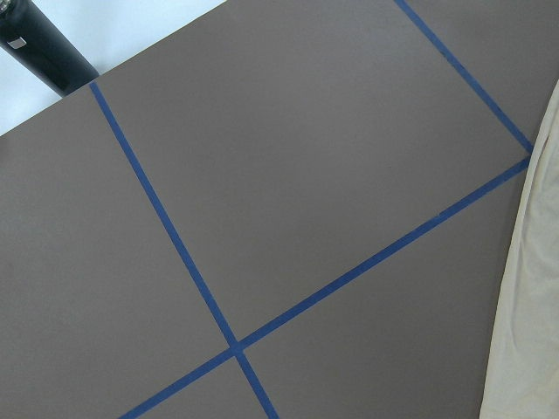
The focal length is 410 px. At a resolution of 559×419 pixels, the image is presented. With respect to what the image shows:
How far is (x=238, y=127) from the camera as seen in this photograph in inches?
19.93

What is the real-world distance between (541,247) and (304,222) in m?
0.26

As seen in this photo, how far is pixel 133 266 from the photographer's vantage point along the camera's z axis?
476 millimetres

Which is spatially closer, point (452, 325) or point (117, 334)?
point (452, 325)

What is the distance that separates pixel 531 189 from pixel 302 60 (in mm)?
309

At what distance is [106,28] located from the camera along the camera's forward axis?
666 millimetres

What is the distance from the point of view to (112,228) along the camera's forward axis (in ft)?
1.61

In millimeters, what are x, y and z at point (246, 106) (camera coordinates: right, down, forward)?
(-42, -132, 512)

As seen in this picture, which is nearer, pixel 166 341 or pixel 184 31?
pixel 166 341

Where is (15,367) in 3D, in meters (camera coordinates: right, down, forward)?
(-0.302, 0.178, 0.460)

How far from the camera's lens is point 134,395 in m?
0.44

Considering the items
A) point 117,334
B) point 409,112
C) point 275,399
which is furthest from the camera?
point 409,112

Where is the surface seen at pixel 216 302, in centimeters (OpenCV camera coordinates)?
(-7.2, 10.2, 45.6)

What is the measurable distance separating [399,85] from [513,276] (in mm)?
255

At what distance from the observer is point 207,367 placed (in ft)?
1.44

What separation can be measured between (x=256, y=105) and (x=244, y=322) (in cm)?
26.4

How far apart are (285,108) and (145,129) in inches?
7.10

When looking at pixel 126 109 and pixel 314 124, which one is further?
pixel 126 109

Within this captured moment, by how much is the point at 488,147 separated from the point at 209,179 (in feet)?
1.08

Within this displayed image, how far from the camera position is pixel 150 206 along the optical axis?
1.616ft

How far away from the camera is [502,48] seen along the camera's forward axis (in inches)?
19.51

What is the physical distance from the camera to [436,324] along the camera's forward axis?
0.43 m

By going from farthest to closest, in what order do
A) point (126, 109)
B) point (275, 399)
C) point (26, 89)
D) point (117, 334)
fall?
point (26, 89) → point (126, 109) → point (117, 334) → point (275, 399)
